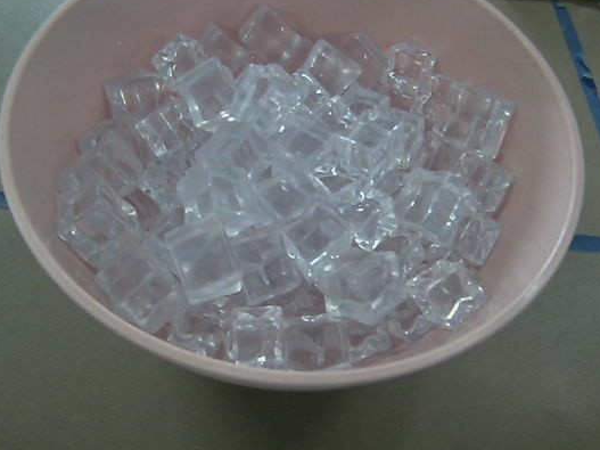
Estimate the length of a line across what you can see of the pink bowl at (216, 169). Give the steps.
Physical span ≈ 20.0 cm
Opposite edges: (0, 169), (582, 169)
Apparent span = 582 − 0 = 582 px
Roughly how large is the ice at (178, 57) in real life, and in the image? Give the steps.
Physical span ≈ 2.3 cm
Opposite edges: (159, 72), (198, 42)
Apparent span = √((198 − 159)² + (72 − 42)²) = 49 px
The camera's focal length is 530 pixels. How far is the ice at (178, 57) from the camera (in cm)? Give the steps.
Depth = focal length × physical span / apparent span = 530 × 2.3 / 49 = 24.9 cm
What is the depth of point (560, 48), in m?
0.361
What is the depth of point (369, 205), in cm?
21.5
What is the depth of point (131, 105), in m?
0.234
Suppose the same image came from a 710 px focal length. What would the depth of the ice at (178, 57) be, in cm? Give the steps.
Depth = focal length × physical span / apparent span = 710 × 2.3 / 49 = 33.3 cm
